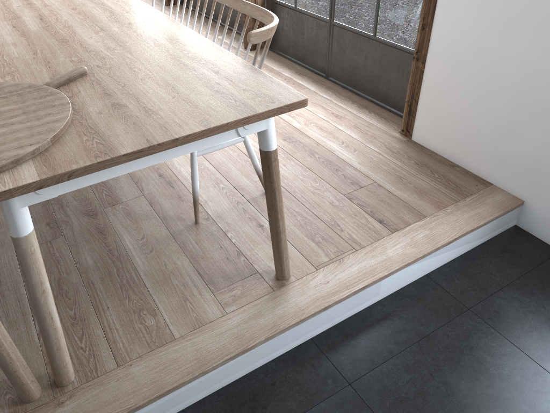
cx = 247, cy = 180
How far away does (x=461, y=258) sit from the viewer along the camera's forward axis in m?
2.07

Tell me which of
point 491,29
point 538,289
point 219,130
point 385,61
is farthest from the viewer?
point 385,61

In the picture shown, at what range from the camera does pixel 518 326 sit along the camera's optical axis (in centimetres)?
177

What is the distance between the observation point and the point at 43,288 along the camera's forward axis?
1.30 meters

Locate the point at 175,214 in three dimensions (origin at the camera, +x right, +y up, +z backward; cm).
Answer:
(-33, -15, -217)

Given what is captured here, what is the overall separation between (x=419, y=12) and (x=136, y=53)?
158 cm

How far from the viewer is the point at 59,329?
1393 mm

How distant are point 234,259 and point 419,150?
126 centimetres

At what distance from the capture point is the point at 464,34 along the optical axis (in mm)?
2163

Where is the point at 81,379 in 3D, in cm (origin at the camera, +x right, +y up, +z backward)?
(-52, -63, -150)

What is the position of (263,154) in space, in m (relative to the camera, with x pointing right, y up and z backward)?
(0.05, 0.09, -1.52)

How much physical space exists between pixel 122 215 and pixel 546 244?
6.30 ft

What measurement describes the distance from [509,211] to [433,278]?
1.66ft

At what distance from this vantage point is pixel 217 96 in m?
1.43

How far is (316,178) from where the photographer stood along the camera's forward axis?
2371mm

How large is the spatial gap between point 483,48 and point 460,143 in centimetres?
48

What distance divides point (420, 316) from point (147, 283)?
3.47 ft

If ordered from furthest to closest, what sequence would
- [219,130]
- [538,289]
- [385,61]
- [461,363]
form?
[385,61], [538,289], [461,363], [219,130]

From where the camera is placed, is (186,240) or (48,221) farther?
(48,221)

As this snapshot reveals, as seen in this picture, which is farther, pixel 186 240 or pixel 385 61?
pixel 385 61

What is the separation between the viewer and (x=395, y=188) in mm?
2280

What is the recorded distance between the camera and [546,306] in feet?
6.04
